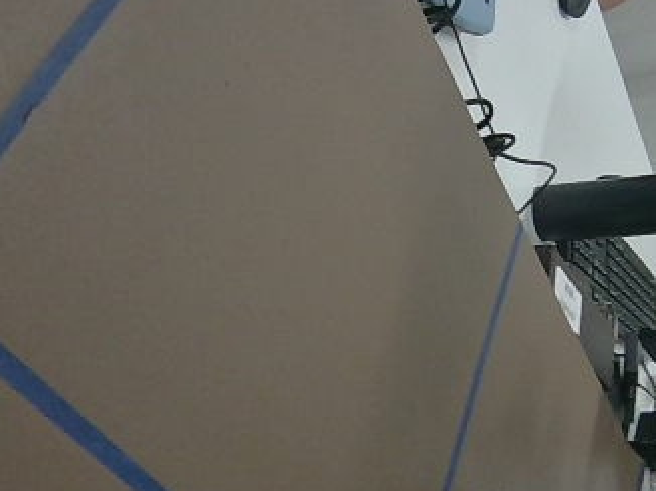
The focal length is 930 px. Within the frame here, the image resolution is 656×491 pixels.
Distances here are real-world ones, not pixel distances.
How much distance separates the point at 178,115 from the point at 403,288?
21.3cm

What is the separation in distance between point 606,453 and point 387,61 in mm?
486

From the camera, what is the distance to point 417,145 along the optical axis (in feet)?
2.069

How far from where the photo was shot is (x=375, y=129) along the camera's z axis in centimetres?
58.8

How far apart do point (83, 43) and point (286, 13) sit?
0.483ft

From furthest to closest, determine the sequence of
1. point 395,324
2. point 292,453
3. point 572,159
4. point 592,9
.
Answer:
point 592,9 → point 572,159 → point 395,324 → point 292,453

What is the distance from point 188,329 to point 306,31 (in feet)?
0.634

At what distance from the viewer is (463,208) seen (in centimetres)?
68.0

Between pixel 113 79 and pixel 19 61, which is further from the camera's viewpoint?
pixel 113 79

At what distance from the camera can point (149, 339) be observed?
42.0cm

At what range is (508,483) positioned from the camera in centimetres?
70.0

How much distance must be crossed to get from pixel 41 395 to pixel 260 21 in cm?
23.0

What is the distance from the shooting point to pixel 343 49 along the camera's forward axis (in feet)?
1.855

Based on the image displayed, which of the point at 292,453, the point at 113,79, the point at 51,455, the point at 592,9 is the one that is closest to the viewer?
the point at 51,455

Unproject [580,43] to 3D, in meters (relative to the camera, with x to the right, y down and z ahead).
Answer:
(0.345, -0.278, 1.249)

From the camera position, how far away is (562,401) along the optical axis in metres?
0.806

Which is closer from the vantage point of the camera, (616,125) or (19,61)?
(19,61)

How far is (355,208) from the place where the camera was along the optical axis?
0.562m

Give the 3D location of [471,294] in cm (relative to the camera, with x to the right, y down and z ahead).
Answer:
(10.6, 3.6, 68.0)

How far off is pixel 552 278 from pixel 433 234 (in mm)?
326

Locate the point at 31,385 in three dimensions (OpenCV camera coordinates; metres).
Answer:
(-0.111, 0.053, 0.369)

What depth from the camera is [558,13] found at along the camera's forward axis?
1.182 m

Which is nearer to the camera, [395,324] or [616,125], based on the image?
[395,324]
